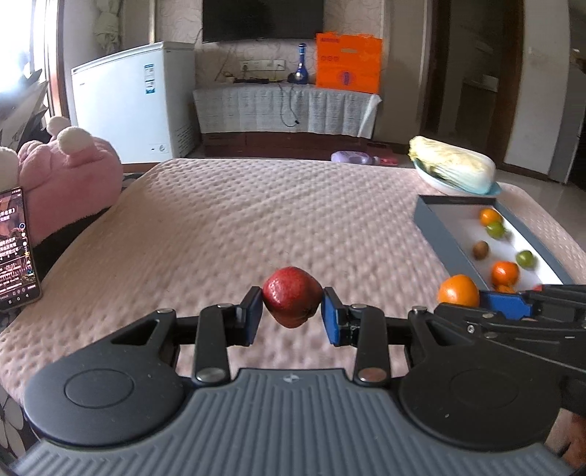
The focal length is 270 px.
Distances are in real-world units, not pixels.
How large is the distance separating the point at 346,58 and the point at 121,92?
4.808 feet

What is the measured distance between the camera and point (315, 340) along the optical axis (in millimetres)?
227

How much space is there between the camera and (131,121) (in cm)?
149.7

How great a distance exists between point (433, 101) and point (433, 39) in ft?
4.789

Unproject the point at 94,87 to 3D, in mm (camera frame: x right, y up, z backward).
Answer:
(-1362, 977, -1320)

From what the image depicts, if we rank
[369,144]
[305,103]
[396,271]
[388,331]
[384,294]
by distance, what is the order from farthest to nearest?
1. [369,144]
2. [305,103]
3. [396,271]
4. [384,294]
5. [388,331]

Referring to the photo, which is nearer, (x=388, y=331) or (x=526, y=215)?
(x=388, y=331)

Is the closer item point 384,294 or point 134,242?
point 384,294

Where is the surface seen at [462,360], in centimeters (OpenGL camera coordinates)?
(4.8, -3.7, -6.0)

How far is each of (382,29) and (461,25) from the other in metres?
1.870

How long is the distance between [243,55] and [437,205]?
2047 millimetres

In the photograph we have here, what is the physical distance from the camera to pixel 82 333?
201mm

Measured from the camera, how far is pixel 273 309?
0.138 meters

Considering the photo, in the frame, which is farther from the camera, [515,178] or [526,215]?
[515,178]

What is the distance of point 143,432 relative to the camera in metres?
0.037

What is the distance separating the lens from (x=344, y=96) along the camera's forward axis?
1570 millimetres

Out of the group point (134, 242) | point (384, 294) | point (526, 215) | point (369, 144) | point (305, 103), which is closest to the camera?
point (384, 294)

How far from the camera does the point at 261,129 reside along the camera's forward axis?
1756 mm

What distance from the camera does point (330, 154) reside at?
1819 millimetres

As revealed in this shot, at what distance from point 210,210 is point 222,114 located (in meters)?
1.563

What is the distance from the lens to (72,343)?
18.8 cm

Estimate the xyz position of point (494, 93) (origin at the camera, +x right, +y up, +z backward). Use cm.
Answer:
(221.9, 149.1, -210.8)

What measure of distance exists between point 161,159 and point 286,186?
1.541 m
